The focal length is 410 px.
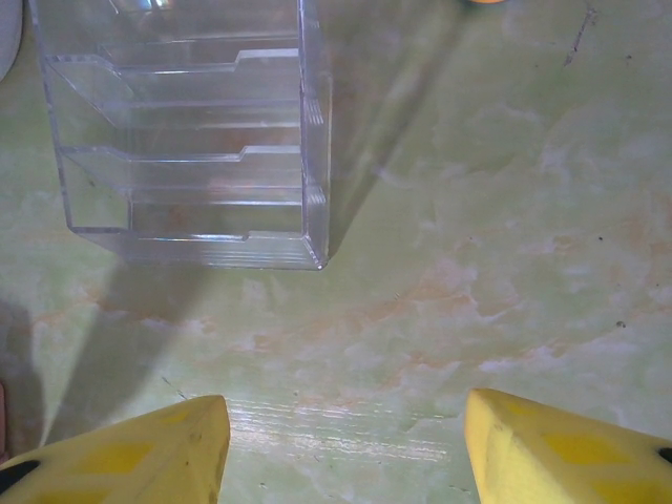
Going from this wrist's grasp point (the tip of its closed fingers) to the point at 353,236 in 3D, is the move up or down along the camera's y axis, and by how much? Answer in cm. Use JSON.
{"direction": "up", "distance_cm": 4.4}

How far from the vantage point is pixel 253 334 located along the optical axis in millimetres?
212

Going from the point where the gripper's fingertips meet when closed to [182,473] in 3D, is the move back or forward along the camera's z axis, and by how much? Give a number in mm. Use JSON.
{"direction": "back", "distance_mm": 24}

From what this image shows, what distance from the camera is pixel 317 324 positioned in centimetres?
20.8

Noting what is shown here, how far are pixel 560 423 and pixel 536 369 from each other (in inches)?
5.48

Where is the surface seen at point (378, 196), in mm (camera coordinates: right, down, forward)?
(19, -27, 200)

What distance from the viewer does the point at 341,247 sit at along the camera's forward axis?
0.668ft

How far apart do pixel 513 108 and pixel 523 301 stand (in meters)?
0.091

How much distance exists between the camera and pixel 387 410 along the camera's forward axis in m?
0.207

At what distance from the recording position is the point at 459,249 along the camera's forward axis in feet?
0.647

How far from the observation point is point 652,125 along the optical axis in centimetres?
18.3

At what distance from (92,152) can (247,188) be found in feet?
0.224

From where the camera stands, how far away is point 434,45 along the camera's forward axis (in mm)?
192

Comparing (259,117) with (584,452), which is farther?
(259,117)

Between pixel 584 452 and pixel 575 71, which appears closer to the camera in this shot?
pixel 584 452

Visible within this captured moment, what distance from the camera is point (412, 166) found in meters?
0.197

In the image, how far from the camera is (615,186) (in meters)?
0.187

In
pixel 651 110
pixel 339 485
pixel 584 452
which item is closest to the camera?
pixel 584 452

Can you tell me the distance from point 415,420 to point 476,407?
0.130 metres

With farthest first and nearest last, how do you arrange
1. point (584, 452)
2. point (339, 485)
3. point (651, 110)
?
point (339, 485) → point (651, 110) → point (584, 452)

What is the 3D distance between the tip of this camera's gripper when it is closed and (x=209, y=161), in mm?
113

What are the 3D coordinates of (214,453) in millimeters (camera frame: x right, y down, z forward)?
(-26, 42, 85)

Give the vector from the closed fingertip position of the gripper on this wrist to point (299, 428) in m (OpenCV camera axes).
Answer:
(-0.022, 0.056, 0.120)

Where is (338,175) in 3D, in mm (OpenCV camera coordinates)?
(0, -38, 201)

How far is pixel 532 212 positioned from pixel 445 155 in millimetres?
49

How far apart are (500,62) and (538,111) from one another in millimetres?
29

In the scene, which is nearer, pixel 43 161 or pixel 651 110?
pixel 651 110
